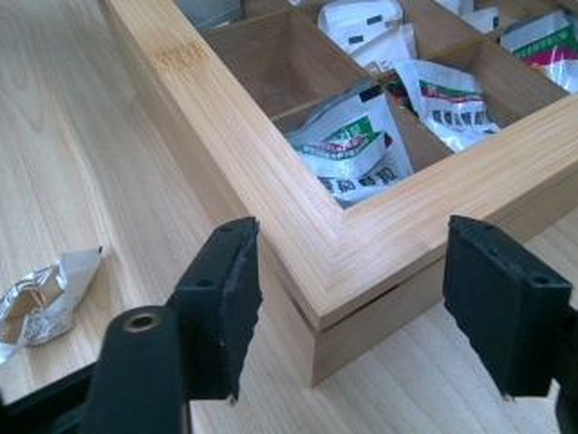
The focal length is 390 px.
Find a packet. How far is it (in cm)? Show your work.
Position in the image: (33, 310)
Endpoints: (26, 275), (59, 333)
Size in the image = √((59 - 26)² + (333 - 275)²) = 67 px
Real size ≈ 2.9 cm
Depth = focal length × real size / size in the image = 390 × 2.9 / 67 = 16.9 cm
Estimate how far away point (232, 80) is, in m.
0.144
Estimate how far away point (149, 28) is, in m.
0.165
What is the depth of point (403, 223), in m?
0.117
